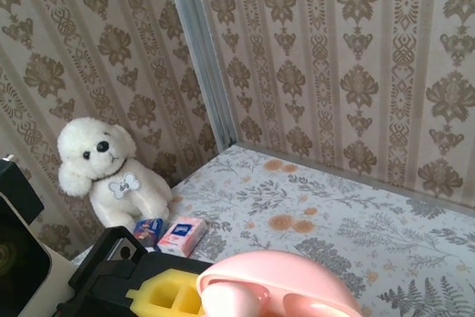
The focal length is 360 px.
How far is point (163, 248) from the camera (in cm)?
60.3
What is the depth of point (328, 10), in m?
0.54
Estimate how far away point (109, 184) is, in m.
0.63
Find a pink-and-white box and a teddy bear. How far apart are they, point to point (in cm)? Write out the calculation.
Pink-and-white box: pixel (181, 238), depth ≈ 59.3 cm
Teddy bear: pixel (100, 167), depth ≈ 60.9 cm
Offset in the image plane ≈ 18.6 cm
Depth offset = 60.9 - 59.3 = 1.6 cm
Total distance = sqrt(offset in the image plane^2 + depth offset^2) = sqrt(18.6^2 + 1.6^2) = 18.7 cm
